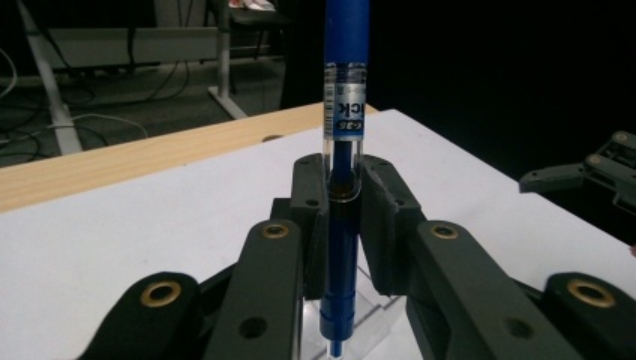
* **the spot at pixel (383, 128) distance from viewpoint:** 53 centimeters
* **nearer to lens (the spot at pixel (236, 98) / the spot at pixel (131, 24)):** The spot at pixel (131, 24)
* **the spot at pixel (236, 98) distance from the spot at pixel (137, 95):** 48 centimeters
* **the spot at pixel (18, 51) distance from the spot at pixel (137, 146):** 148 centimeters
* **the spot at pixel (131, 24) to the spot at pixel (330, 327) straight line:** 160 centimeters
